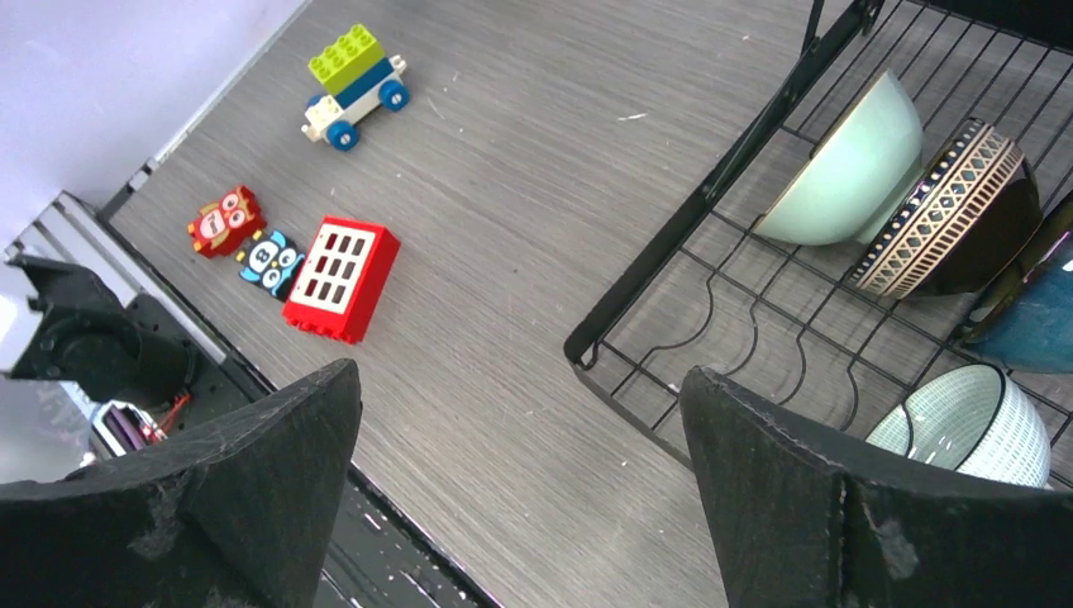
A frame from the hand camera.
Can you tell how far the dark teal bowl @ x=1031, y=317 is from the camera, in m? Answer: The dark teal bowl @ x=1031, y=317 sits about 0.263 m away.
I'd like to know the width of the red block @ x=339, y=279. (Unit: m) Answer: Looks like 0.068 m.
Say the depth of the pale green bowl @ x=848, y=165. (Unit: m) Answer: Roughly 0.301 m from the viewpoint.
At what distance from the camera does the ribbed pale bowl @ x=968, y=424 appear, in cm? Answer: Roughly 30.3 cm.
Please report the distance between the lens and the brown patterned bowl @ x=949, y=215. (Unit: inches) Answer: 11.0 in, roughly.
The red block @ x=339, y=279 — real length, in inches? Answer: I'd guess 4.0 in.
